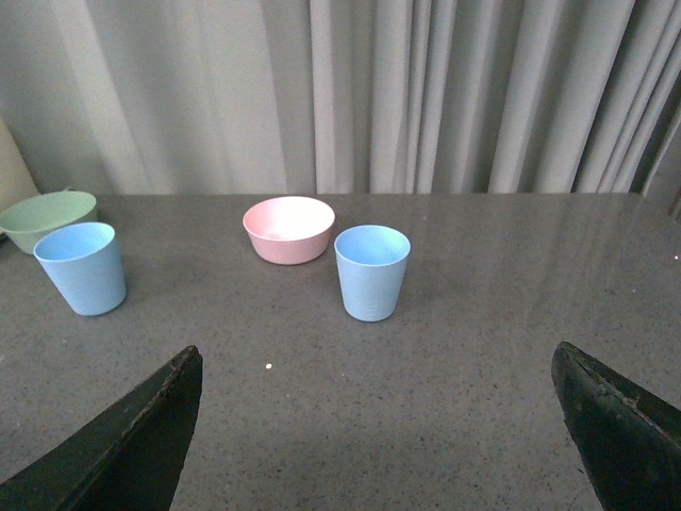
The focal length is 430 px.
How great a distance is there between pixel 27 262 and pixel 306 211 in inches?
14.99

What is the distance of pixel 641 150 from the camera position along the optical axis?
0.68 metres

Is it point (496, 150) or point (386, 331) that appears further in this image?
point (496, 150)

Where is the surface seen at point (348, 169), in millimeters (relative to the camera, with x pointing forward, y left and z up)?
(727, -13, 156)

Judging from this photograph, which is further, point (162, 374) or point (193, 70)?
point (193, 70)

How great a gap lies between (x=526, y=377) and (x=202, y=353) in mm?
311

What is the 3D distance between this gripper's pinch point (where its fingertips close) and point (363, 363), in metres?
0.32

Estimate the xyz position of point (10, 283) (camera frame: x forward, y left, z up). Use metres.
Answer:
(0.519, 0.409, -0.029)

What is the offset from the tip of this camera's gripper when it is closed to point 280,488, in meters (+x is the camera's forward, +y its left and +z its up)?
(0.205, 0.052, -0.143)

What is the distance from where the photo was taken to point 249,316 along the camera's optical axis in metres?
0.47

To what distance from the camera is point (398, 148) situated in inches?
26.79

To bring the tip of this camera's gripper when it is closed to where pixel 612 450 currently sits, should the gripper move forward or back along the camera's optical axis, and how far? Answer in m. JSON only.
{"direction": "back", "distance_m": 0.020}

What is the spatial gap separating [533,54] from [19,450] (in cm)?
75.0

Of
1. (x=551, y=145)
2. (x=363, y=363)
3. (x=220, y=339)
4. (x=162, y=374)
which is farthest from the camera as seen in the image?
(x=551, y=145)

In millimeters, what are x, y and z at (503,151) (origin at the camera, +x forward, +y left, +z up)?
(709, -274, 183)

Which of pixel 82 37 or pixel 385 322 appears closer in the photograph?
pixel 385 322

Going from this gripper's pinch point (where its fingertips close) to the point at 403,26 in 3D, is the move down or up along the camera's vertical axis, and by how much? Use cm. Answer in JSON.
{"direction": "up", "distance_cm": 33.9}

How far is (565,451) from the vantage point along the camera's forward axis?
32.9 centimetres

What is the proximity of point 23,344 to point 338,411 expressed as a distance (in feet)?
1.09

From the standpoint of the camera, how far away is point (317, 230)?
0.59 metres

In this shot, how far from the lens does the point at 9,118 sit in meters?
0.69

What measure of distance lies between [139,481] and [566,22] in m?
0.74

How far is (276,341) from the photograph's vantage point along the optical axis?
0.43 m

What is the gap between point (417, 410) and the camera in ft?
1.19

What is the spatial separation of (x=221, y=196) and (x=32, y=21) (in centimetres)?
35.6

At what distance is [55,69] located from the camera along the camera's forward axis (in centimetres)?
64.0

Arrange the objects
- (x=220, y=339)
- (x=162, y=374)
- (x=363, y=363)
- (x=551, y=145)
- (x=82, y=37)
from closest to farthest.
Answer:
(x=162, y=374) → (x=363, y=363) → (x=220, y=339) → (x=82, y=37) → (x=551, y=145)
